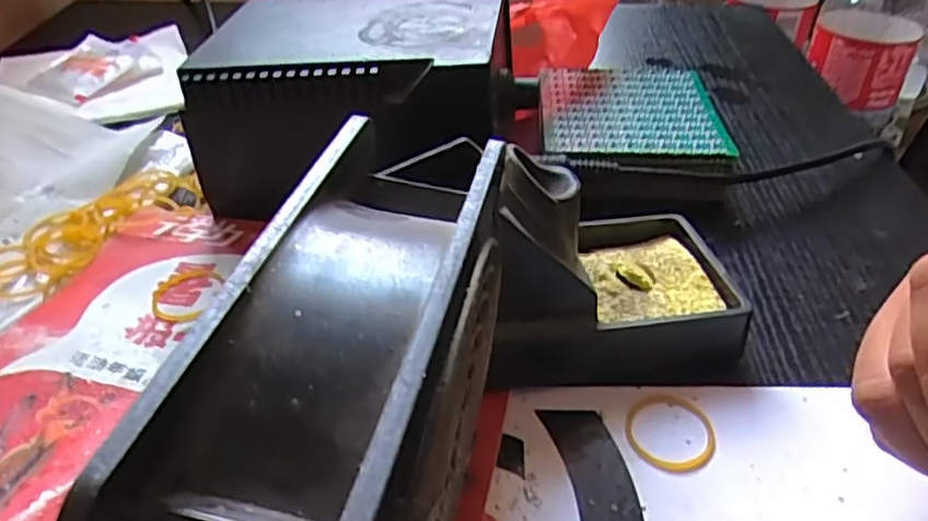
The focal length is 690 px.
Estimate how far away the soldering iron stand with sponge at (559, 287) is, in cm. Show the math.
Edges: (498, 306), (751, 308)
Actual size ≈ 9.7 cm
Size in the image = √((751 − 498)² + (308 − 306)²) = 253 px
Depth = focal length × actual size ÷ size in the image = 690 × 9.7 ÷ 253 = 26.5 cm
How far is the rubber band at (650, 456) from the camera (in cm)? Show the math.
Edges: (624, 433), (715, 433)
Actual size ≈ 3.2 cm
Size in the image = 715 − 624 = 91 px
Depth = focal length × actual size ÷ size in the image = 690 × 3.2 ÷ 91 = 24.3 cm
